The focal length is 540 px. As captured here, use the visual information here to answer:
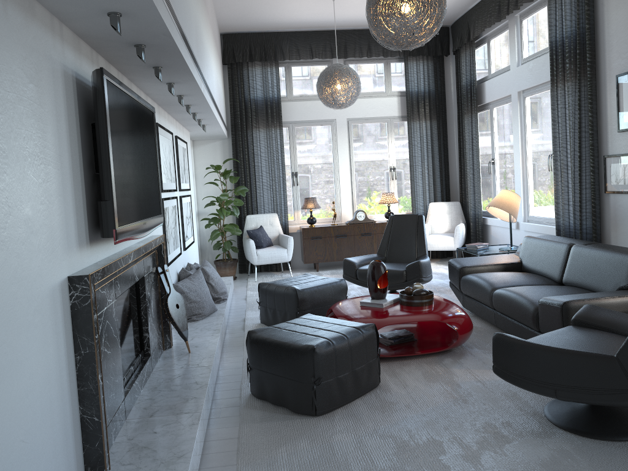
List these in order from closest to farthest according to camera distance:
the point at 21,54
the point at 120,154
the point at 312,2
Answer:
the point at 21,54, the point at 120,154, the point at 312,2

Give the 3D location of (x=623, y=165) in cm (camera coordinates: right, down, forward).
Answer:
(253, -40, 444)

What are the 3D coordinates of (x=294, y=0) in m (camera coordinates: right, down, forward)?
(-0.22, -2.45, 6.26)

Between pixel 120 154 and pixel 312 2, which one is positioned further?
pixel 312 2

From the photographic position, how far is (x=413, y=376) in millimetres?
3270

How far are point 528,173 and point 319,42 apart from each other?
3321 mm

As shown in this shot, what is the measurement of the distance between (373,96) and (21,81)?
21.1 feet

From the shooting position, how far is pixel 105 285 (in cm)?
235

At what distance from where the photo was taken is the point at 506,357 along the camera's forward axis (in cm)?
250

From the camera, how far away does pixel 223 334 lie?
4.29 meters

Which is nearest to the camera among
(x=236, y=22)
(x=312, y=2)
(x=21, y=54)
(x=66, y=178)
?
(x=21, y=54)

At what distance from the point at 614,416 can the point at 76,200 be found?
2.53m

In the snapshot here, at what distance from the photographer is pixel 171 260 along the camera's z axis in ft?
14.1

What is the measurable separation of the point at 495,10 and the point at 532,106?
120cm

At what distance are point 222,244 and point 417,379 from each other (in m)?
4.84

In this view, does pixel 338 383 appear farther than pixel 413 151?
No

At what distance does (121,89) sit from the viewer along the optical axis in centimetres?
252

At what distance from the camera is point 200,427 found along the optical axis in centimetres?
249

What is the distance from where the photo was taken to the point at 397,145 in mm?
7856

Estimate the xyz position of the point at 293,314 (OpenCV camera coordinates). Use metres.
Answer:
(-0.16, 0.81, 4.34)

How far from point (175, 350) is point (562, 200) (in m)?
3.76

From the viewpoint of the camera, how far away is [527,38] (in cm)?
594

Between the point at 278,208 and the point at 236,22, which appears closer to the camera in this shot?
the point at 236,22
